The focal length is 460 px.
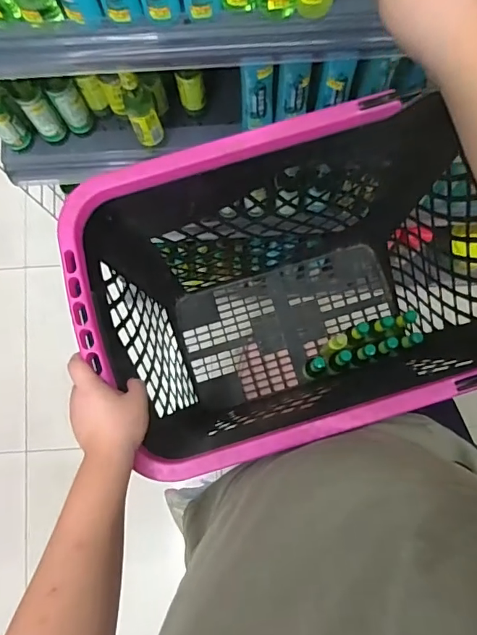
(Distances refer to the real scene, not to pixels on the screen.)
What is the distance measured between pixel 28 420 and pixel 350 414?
1246mm

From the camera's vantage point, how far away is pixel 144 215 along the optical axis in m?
0.680

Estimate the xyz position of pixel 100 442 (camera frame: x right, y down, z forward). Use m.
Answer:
(-0.142, 0.129, 0.471)

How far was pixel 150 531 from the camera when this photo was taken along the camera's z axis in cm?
96.7

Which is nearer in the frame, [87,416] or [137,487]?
[87,416]

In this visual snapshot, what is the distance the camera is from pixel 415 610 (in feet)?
0.700

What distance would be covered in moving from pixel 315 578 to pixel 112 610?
24.1 cm

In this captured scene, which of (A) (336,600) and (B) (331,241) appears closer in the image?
(A) (336,600)

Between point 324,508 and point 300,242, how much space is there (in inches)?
29.14

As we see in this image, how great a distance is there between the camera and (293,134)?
0.592 metres

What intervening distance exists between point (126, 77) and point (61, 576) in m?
0.559

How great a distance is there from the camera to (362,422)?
51.6cm

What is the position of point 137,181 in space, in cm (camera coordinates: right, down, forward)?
(-12.1, -16.3, 57.8)

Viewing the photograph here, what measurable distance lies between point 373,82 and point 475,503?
0.556m

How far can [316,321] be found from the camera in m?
0.979

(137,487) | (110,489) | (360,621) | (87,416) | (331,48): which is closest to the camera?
(360,621)

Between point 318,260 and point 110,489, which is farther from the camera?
point 318,260

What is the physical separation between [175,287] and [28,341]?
0.784 m

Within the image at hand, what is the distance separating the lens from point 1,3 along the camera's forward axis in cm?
48.7

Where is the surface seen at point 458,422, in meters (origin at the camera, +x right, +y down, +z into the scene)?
(0.340, 0.163, 0.688)

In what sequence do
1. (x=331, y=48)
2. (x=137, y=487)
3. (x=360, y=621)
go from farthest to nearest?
1. (x=137, y=487)
2. (x=331, y=48)
3. (x=360, y=621)

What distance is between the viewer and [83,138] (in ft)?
2.503

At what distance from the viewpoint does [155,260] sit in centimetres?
96.1
